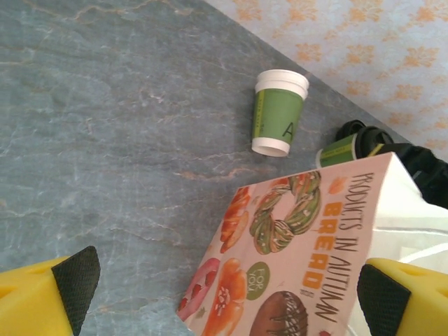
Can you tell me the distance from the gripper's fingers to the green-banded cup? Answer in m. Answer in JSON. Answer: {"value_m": 0.38}
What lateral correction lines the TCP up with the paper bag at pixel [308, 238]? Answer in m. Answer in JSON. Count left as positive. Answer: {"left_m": -0.08}
